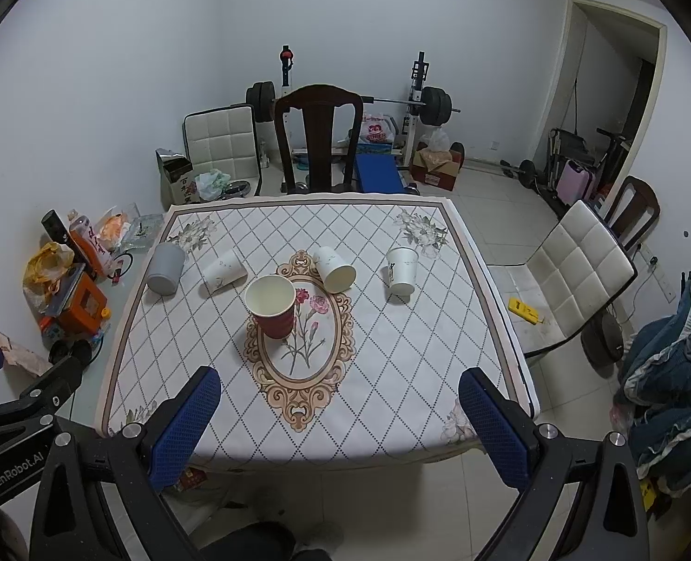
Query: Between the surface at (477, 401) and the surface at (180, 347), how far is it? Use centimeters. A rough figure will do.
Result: 56 cm.
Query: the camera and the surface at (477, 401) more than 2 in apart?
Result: Yep.
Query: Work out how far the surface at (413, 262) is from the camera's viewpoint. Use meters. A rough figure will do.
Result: 0.59 m.
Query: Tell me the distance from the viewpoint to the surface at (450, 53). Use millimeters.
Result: 1672 mm.
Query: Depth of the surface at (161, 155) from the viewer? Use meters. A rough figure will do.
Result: 1.00 m.
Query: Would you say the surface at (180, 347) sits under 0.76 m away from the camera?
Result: Yep.
